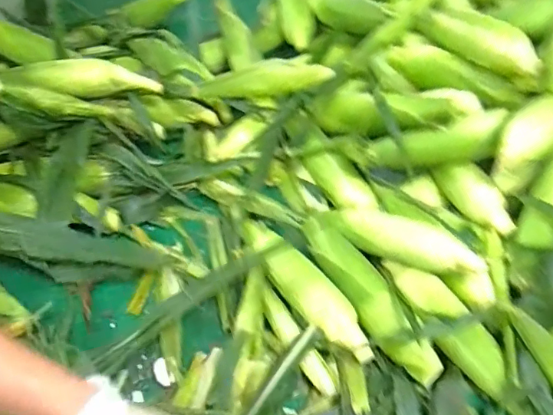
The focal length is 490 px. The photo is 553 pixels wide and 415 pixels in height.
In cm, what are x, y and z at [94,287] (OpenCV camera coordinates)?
(-22.7, 10.0, 61.1)

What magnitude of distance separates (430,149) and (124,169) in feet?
1.377

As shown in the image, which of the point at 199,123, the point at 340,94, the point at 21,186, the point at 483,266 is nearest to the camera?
the point at 483,266

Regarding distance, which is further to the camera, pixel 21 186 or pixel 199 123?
pixel 199 123

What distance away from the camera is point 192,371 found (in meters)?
0.544

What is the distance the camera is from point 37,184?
0.637m

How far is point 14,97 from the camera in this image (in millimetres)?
629

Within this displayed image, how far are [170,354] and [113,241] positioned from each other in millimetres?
161

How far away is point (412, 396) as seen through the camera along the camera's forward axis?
0.506 m

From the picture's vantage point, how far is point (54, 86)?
66.7 cm

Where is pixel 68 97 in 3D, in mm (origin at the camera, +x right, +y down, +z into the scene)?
(-288, -152, 680)

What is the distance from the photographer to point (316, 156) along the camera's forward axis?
0.701m

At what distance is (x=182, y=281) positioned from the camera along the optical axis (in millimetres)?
616

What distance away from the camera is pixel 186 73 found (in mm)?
753

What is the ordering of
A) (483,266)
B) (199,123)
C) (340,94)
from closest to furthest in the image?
(483,266) < (340,94) < (199,123)

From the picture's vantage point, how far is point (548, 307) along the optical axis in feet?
1.738

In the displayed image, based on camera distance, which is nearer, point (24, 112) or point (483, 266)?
point (483, 266)

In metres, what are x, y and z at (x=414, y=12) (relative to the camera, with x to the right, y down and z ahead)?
(0.213, -0.300, 0.757)

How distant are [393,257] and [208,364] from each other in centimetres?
25.5

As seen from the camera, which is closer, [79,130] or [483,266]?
[483,266]

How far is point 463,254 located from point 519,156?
137mm

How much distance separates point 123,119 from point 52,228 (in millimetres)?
198

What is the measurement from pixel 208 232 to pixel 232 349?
0.601 feet
